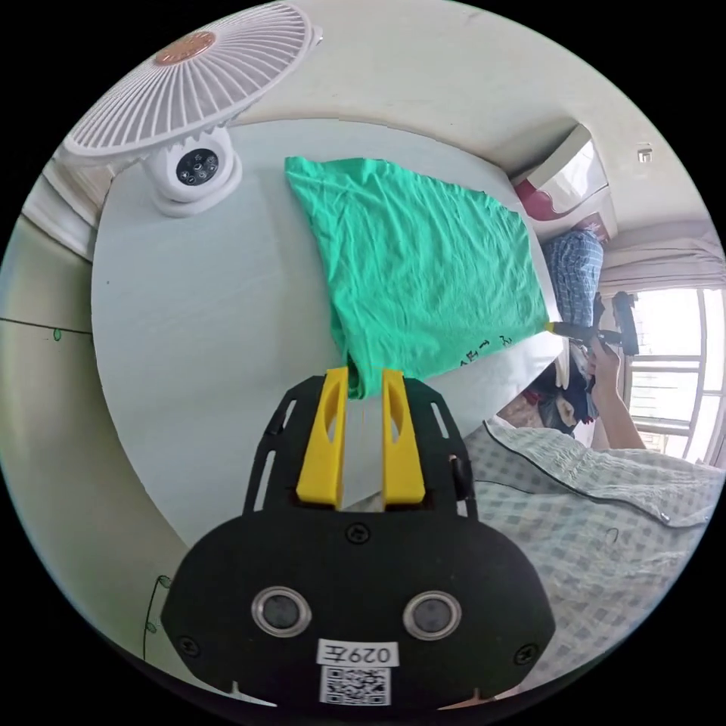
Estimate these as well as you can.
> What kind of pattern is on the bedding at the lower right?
A grey and white check
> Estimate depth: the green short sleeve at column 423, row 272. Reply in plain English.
The green short sleeve at column 423, row 272 sits about 297 mm away.
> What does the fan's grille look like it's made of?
It looks like it's made of plastic.
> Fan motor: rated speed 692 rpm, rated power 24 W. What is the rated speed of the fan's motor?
692 rpm
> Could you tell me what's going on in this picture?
A gripper with yellow jaws is at the edge of a green garment lying on a pale table, with a second yellow-tipped tool at the garment's far side and a fan standing nearby.
